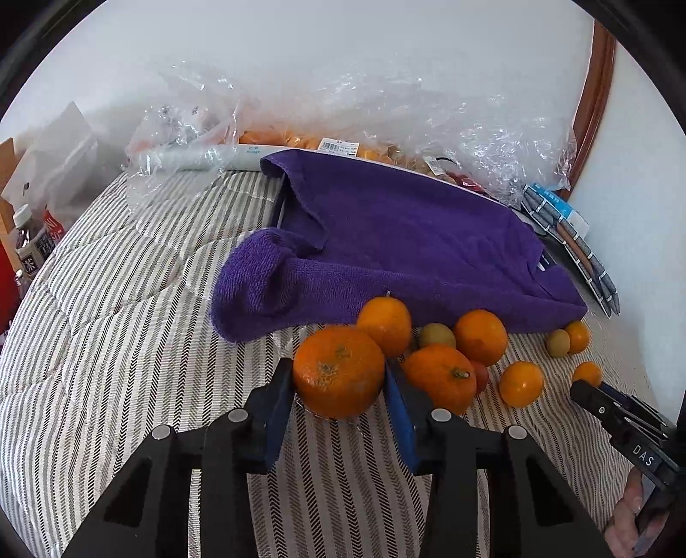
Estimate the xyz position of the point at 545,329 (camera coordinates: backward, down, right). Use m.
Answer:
(-0.193, 0.030, 0.196)

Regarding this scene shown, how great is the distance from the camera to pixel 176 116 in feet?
0.689

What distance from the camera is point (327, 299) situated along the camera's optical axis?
5.86 inches

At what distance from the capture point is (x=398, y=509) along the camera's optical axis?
92 millimetres

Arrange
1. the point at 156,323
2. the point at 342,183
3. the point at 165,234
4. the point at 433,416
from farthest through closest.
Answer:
the point at 342,183, the point at 165,234, the point at 156,323, the point at 433,416

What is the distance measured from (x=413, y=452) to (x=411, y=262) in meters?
0.172

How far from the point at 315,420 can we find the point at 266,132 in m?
0.392

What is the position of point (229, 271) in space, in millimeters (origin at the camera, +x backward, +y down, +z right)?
(-126, -13, -56)

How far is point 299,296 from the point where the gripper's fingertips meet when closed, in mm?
44

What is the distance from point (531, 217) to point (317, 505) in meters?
0.518

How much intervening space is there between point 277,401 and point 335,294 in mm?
76

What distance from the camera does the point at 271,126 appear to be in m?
0.346

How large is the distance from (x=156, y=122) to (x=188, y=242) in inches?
6.93

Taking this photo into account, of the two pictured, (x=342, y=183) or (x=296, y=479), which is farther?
(x=342, y=183)

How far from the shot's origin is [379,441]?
0.118 metres

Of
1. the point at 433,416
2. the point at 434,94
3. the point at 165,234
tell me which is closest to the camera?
the point at 433,416

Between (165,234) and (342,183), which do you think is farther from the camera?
(342,183)

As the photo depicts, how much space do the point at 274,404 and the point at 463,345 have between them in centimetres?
12.2

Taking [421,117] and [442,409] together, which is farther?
[421,117]

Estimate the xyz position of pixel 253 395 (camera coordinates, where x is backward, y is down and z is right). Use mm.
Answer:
(-86, 35, -30)

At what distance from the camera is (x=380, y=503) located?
93mm

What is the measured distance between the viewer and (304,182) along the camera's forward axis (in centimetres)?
24.8

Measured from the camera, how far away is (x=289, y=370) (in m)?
0.104

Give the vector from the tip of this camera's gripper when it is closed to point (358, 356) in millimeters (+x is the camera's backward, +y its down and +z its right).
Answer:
(25, -11, 8)

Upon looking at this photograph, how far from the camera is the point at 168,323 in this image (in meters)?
0.135

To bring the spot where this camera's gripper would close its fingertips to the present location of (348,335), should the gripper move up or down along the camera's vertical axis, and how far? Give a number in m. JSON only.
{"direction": "up", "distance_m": 0.018}

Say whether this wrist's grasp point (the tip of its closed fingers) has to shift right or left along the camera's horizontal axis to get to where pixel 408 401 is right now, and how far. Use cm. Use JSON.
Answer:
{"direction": "right", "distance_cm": 2.4}
